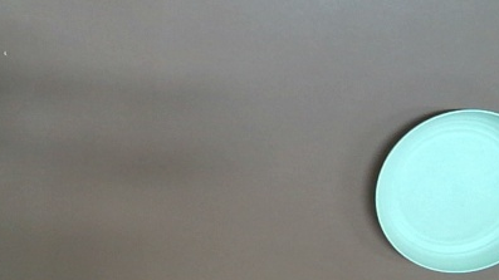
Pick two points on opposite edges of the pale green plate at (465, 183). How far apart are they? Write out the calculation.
Real span ~ 21.9 cm
Edge pixels: (464, 109), (464, 271)
Span in pixels = 271 - 109 = 162 px
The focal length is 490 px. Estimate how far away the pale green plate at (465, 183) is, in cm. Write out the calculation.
Depth = focal length * real span / span in pixels = 490 * 21.9 / 162 = 66.2 cm
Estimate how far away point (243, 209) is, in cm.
66.8
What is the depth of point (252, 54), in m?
0.623
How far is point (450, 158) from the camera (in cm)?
63.0
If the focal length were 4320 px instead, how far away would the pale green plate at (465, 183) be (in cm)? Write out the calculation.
Depth = focal length * real span / span in pixels = 4320 * 21.9 / 162 = 584.0 cm
